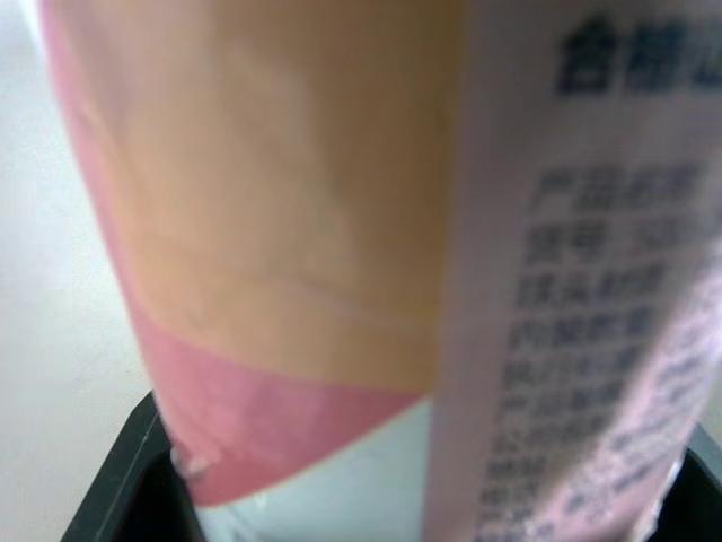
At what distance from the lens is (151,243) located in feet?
0.212

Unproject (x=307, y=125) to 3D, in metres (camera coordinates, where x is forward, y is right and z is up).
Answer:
(0.048, -0.006, 0.016)

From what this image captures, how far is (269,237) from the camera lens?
0.053 metres

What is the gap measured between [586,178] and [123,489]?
0.070 m

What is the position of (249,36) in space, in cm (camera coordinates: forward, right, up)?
(4.7, -1.2, 2.5)

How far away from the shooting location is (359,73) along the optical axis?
0.046 m

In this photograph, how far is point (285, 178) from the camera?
51 millimetres

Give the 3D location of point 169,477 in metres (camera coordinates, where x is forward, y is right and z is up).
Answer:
(0.067, -0.029, -0.032)

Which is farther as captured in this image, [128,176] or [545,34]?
[128,176]

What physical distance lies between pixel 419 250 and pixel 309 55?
0.024 metres

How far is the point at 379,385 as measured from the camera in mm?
54

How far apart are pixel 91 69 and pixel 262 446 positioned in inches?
2.56

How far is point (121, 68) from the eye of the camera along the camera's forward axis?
0.061m

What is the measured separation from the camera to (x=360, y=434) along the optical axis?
0.056m

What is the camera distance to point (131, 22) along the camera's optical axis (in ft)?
0.180

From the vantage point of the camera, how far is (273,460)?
0.196 feet

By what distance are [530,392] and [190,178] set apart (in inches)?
1.97

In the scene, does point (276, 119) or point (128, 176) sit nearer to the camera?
point (276, 119)

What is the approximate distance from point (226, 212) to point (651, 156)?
0.049m
